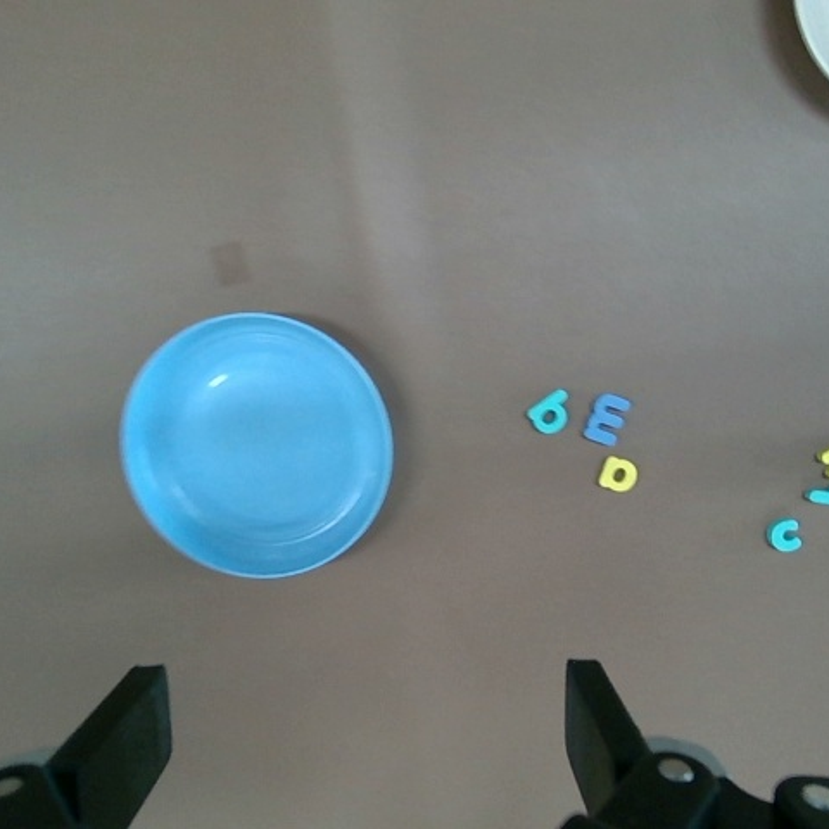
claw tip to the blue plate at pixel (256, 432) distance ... 14 inches
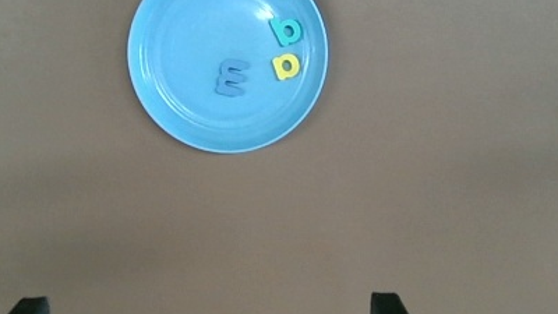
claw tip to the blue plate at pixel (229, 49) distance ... 16 inches
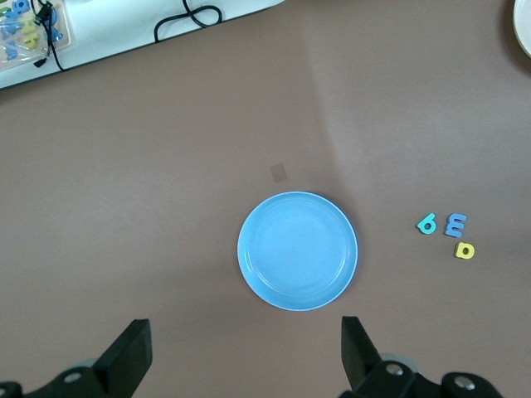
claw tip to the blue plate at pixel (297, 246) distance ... 15 inches
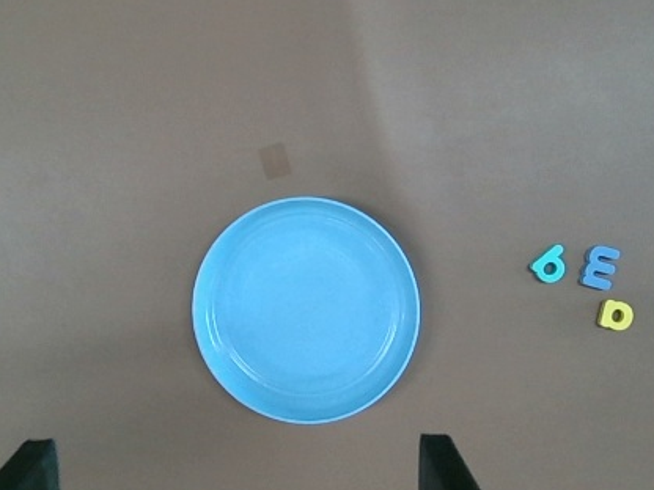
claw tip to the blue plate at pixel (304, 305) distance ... 15 inches
